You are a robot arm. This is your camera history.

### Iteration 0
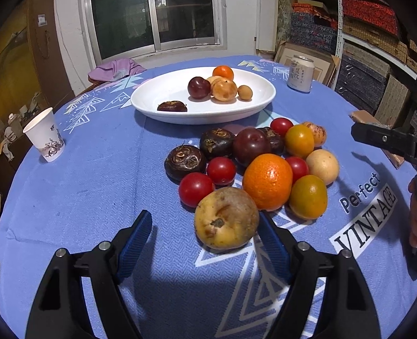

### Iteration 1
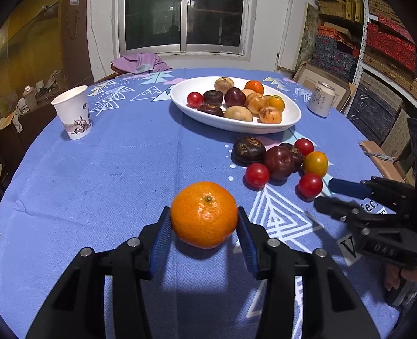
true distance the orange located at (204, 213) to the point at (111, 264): 6.1cm.
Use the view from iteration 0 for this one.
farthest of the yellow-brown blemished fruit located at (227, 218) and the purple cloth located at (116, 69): The purple cloth.
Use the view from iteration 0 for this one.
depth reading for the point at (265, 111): 26.0cm.
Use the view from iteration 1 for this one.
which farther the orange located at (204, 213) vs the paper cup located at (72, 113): The paper cup.
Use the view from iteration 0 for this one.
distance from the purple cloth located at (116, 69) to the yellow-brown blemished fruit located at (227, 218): 114.5cm.
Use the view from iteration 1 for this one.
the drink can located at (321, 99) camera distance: 33.1cm.
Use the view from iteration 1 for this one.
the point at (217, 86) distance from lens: 33.5cm.
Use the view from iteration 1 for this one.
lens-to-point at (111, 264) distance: 6.3cm.
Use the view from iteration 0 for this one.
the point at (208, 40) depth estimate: 116.9cm.
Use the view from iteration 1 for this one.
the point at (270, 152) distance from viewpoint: 18.0cm.
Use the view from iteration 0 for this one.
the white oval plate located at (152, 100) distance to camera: 28.0cm.
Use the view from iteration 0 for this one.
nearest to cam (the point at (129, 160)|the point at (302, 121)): The point at (129, 160).
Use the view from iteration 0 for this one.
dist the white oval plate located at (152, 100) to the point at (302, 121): 27.3cm.
